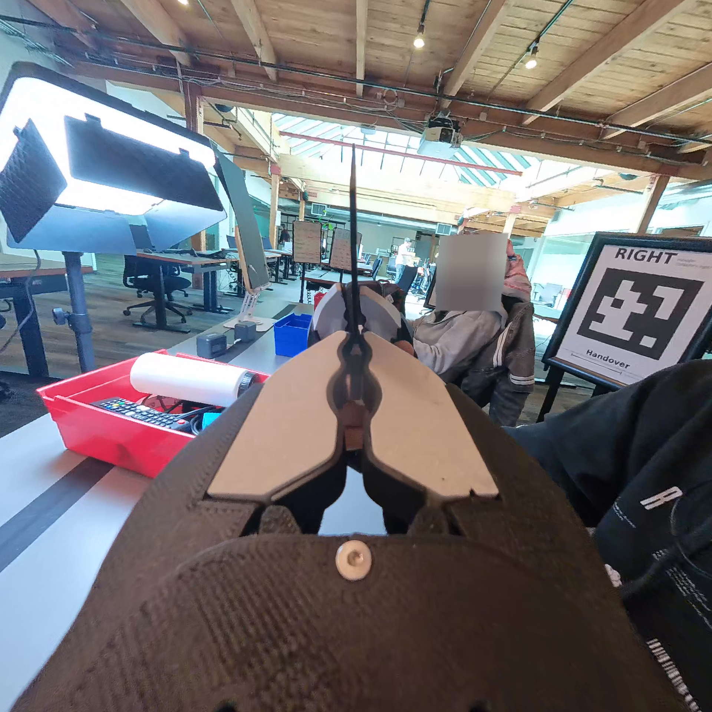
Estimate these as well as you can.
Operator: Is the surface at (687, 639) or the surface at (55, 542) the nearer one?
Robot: the surface at (687, 639)
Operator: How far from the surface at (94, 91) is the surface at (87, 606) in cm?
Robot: 49.1 centimetres
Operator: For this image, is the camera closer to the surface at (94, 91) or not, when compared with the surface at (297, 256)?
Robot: yes
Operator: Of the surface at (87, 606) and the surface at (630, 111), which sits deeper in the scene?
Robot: the surface at (630, 111)
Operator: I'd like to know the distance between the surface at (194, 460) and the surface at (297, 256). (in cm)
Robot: 260.0 centimetres
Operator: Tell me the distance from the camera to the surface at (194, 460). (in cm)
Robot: 7.0 centimetres
